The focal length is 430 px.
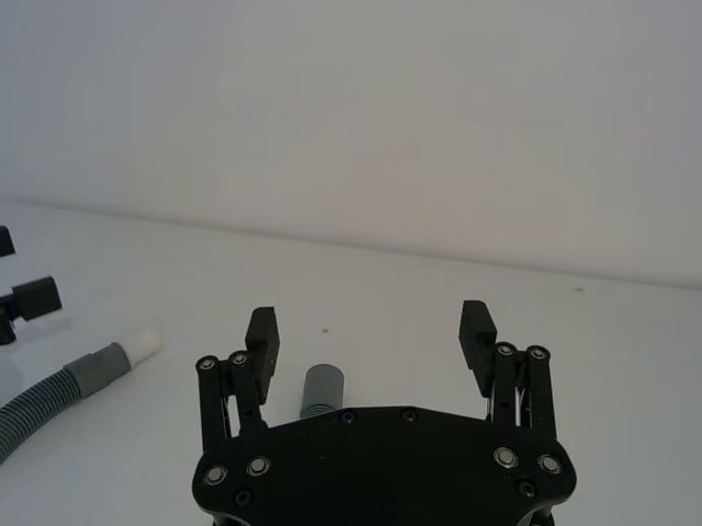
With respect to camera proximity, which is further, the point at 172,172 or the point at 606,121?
the point at 172,172

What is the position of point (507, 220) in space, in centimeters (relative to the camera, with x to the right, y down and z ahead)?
(15.2, -4.2, 42.5)

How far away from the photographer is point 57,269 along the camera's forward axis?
16.27 inches

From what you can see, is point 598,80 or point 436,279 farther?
point 436,279

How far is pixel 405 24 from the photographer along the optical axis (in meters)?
0.345

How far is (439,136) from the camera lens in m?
0.391

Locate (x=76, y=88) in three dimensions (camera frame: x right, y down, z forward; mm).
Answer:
(-285, -180, 439)

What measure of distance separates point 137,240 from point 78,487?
10.89 inches

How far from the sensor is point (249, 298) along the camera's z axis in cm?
39.0

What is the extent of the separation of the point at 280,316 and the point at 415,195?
177 mm

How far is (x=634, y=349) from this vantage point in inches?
14.01

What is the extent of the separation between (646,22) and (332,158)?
0.271 metres

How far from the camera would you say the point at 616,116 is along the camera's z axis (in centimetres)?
35.5

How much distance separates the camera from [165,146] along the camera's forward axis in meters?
0.455

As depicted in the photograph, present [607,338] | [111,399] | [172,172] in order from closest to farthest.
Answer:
[111,399] < [607,338] < [172,172]

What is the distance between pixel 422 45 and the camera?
1.152ft

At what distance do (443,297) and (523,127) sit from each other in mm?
166

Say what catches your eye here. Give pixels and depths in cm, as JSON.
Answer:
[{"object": "paler grey collar", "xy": [100, 367], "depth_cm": 29.0}]
